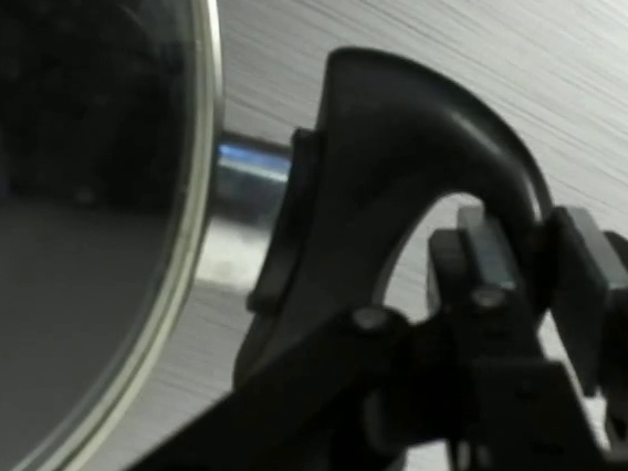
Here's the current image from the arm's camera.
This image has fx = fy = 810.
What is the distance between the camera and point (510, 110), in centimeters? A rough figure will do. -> 27 cm
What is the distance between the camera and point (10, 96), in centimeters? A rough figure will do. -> 19 cm
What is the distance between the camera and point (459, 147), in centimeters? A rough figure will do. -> 16 cm
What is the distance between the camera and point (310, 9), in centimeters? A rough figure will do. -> 24 cm
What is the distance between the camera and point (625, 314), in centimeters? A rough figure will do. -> 12 cm
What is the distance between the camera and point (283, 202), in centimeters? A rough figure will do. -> 17 cm
